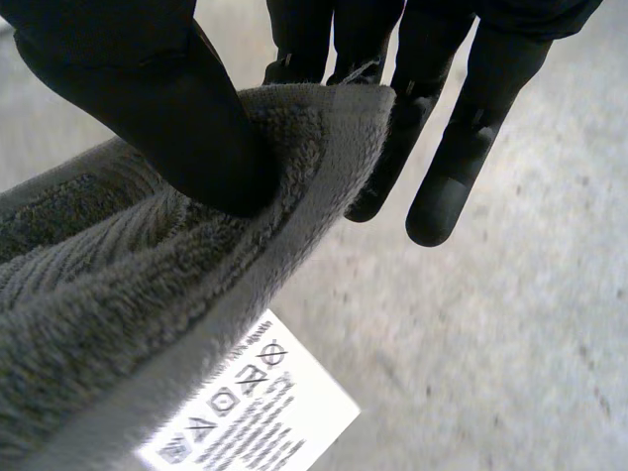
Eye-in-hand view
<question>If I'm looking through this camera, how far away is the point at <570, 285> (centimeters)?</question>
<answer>64.2</answer>
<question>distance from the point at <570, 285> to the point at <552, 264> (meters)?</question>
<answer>0.042</answer>
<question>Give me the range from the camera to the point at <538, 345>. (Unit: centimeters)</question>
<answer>60.5</answer>
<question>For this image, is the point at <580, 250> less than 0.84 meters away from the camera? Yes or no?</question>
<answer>yes</answer>
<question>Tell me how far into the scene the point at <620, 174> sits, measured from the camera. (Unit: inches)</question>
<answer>28.5</answer>
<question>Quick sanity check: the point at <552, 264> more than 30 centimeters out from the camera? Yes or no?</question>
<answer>yes</answer>
